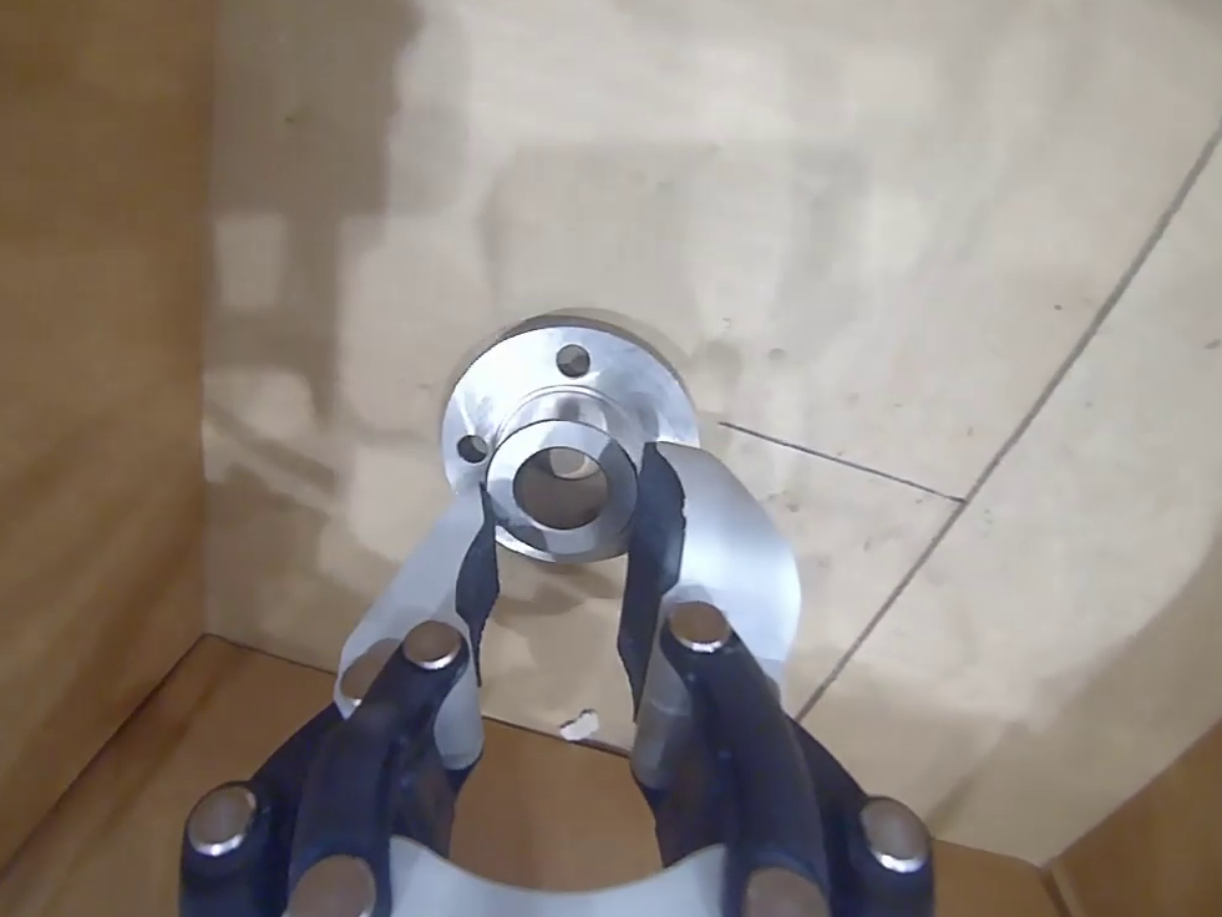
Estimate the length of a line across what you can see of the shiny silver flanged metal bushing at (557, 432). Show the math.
Real span ~ 4.5 cm
Opposite edges: (464, 370), (636, 486)
Span in pixels = sqrt((636 - 464)**2 + (486 - 370)**2) = 207 px
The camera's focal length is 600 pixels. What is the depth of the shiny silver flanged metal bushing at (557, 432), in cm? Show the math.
Depth = focal length * real span / span in pixels = 600 * 4.5 / 207 = 13.0 cm
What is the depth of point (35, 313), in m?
0.086
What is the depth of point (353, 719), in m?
0.078
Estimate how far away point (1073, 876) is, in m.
0.189
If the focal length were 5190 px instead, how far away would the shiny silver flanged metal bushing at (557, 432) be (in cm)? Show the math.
Depth = focal length * real span / span in pixels = 5190 * 4.5 / 207 = 112.8 cm
